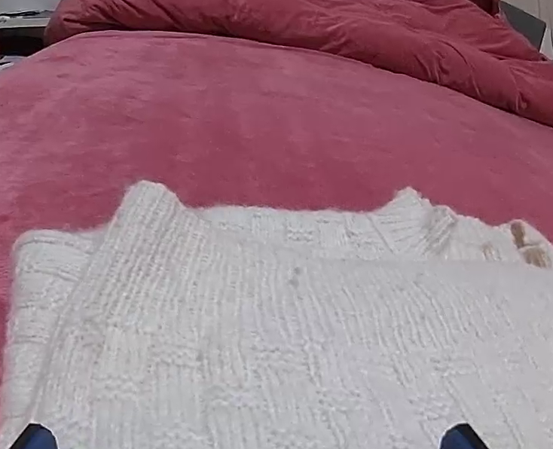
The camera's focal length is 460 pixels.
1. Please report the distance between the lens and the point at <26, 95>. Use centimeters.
45.6 centimeters
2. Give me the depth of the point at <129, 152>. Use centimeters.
34.0 centimeters
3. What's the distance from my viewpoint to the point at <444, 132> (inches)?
24.5 inches
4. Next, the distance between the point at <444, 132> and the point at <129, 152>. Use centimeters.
45.6 centimeters
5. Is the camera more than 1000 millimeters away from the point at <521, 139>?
no
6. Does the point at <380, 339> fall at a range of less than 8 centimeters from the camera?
no
